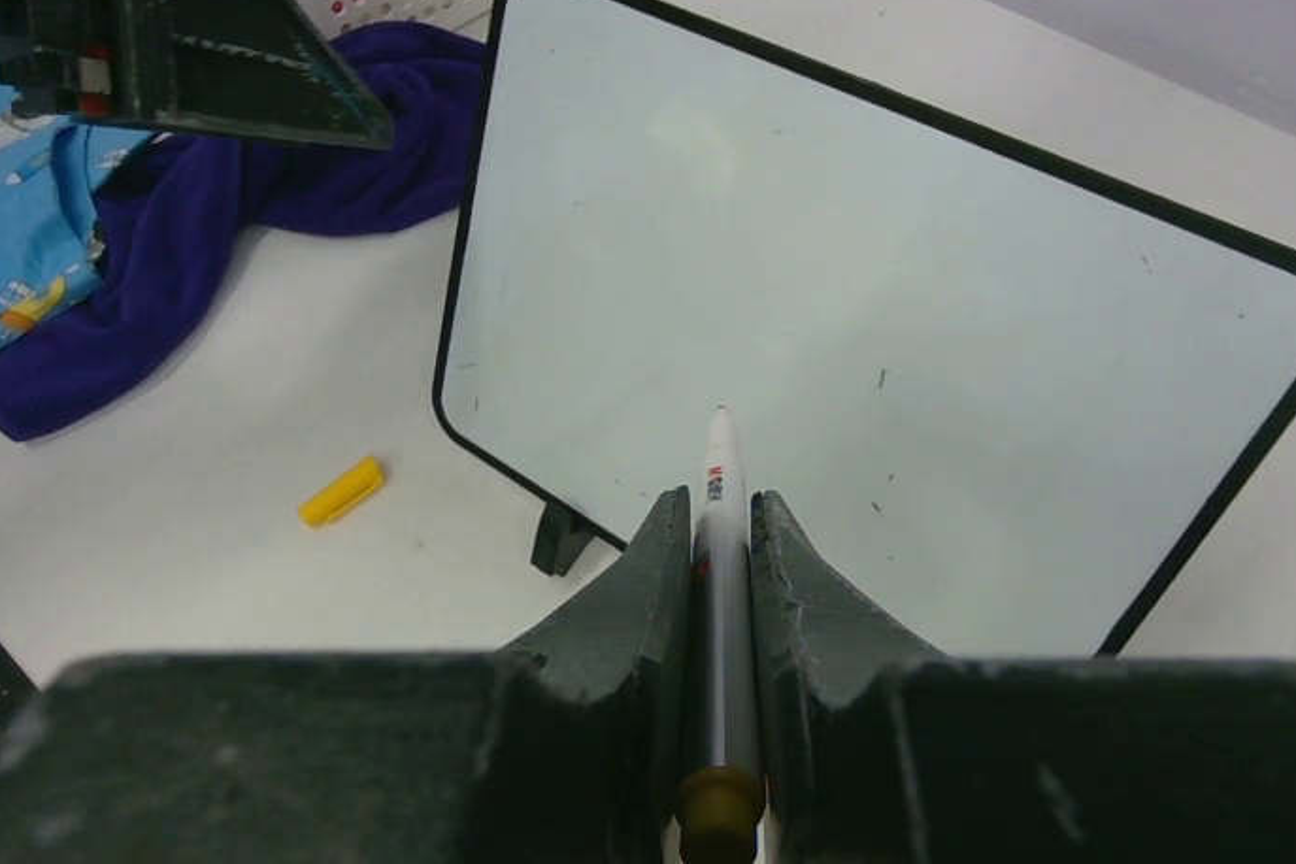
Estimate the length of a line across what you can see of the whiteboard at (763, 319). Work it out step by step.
True span: about 29.4 cm
Edges: (466, 204), (1227, 501)
Span in pixels = sqrt((1227 - 466)^2 + (501 - 204)^2) = 817 px
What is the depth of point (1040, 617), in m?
0.274
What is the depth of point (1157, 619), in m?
0.368
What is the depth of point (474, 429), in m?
0.375
